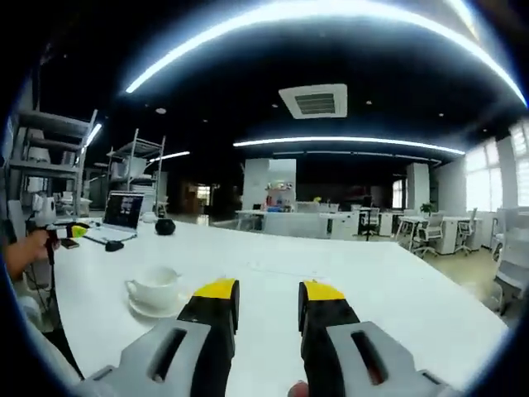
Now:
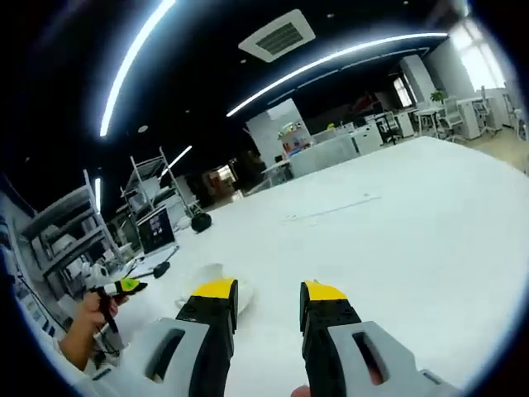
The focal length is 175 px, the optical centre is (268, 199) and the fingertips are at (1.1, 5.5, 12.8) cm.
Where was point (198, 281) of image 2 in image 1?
[153, 276]
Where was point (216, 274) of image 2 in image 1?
[171, 279]
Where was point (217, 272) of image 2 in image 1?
[172, 278]
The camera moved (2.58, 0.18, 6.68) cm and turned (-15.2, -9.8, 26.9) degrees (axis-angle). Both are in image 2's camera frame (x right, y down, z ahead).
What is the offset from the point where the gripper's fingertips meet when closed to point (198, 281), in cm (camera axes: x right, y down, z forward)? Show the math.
In image 1: (153, 276)
Lens distortion: too large to triangulate
Depth ≈ 28.6 cm
Right of the camera ≈ -13.2 cm
Down from the camera ≈ 15.6 cm
From the fingertips = (right, down, depth) - fingertips = (-13.2, 15.6, 28.6) - (1.1, 5.5, 12.8) = (-14.3, 10.1, 15.8) cm
Would closing now pinch that exact spot? no
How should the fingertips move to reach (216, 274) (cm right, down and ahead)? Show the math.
In image 1: (171, 279)
Lens distortion: too large to triangulate
Depth ≈ 29.0 cm
Right of the camera ≈ -9.6 cm
Down from the camera ≈ 13.7 cm
From the fingertips = (right, down, depth) - fingertips = (-9.6, 13.7, 29.0) - (1.1, 5.5, 12.8) = (-10.7, 8.2, 16.2) cm
Would closing now pinch that exact spot? no
